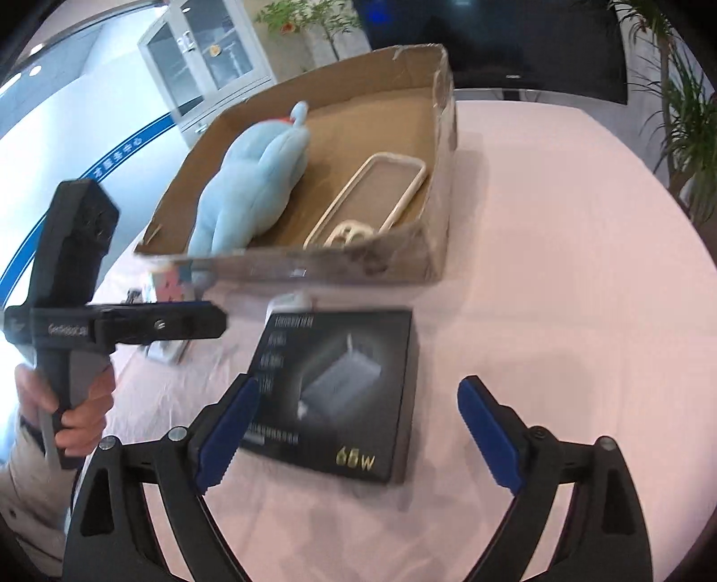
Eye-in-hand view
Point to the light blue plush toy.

251,188

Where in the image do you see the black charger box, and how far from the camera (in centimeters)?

341,385, 14 cm

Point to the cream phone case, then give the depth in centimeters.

372,197, 27 cm

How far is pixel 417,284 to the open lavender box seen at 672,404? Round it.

No open lavender box in view.

